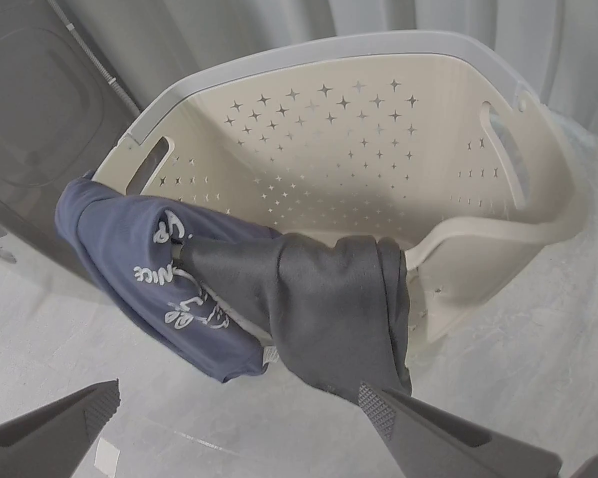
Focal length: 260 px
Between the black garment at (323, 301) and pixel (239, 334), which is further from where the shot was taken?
pixel (239, 334)

